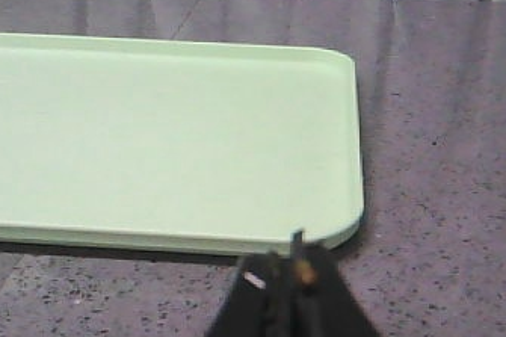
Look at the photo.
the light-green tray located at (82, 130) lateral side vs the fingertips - Left.
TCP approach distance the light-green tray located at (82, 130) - 11.3 inches.
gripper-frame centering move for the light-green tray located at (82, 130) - 4.4 inches left / 3.5 inches down.
